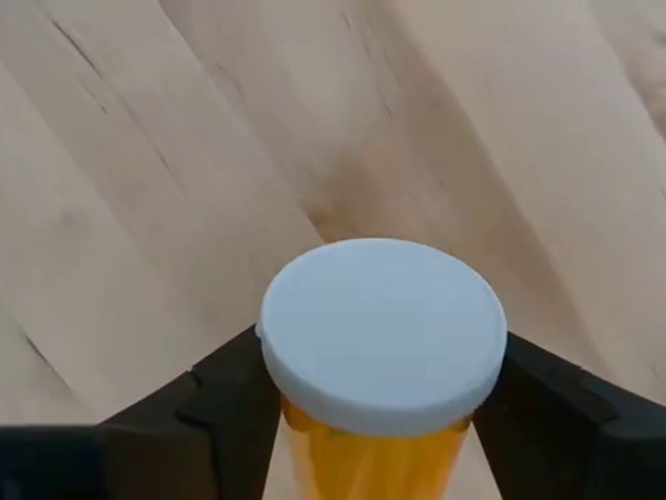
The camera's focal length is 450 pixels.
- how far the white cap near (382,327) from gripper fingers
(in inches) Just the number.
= 1.1
